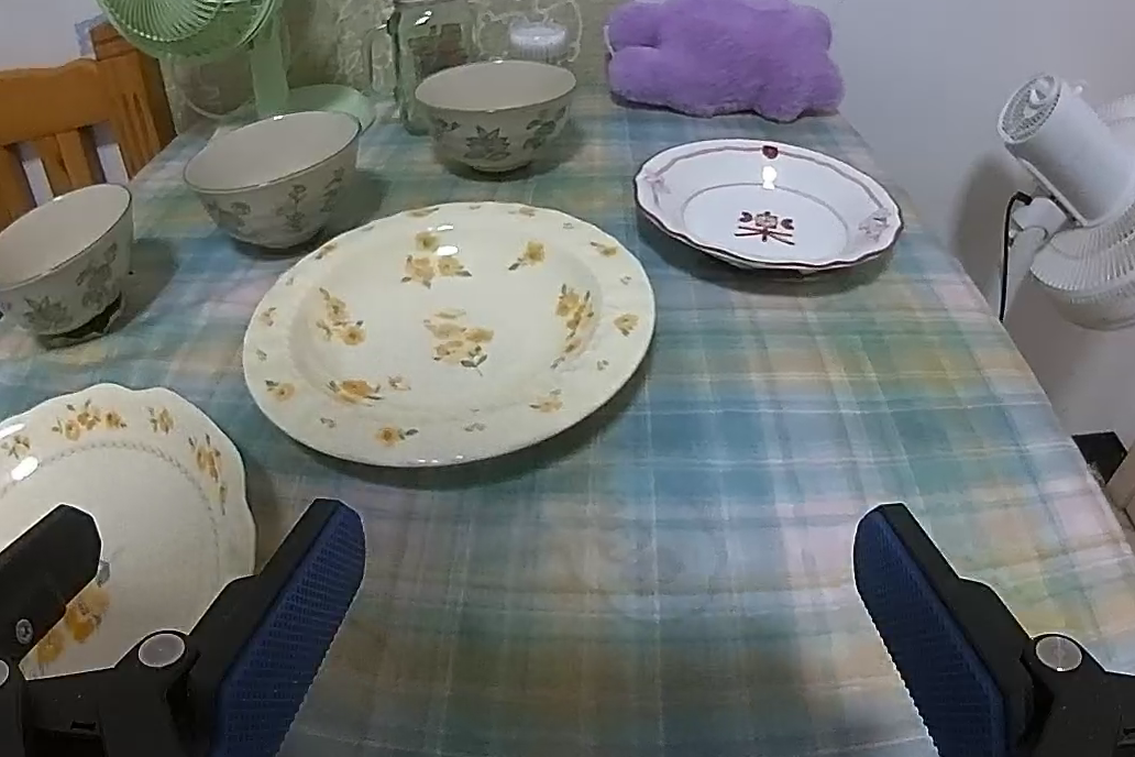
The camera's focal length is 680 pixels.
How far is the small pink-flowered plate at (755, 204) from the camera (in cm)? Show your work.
Physical size ≈ 17.3 cm
Opposite edges: (634, 188), (900, 223)
Size in the image = √((900 - 634)² + (223 - 188)²) = 268 px
Distance = focal length × physical size / size in the image = 680 × 17.3 / 268 = 43.9 cm
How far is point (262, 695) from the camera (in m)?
0.070
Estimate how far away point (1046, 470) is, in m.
0.279
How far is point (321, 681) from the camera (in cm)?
20.3
